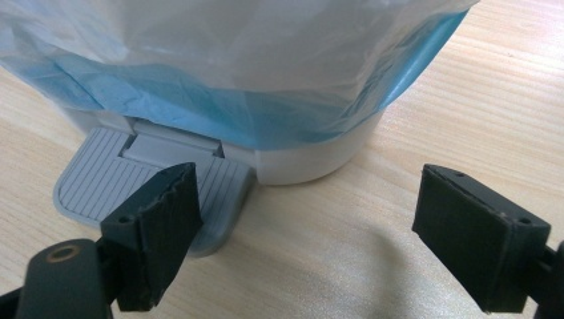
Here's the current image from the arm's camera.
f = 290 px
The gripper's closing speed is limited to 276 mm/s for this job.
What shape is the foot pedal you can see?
It is a flat, roughly rectangular plate with rounded corners.

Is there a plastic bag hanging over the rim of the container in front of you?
Yes, a plastic bag hangs over its rim.

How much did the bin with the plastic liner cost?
I can't tell its price from the photo.

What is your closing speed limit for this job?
276 mm/s

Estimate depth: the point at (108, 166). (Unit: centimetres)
~9.6 centimetres

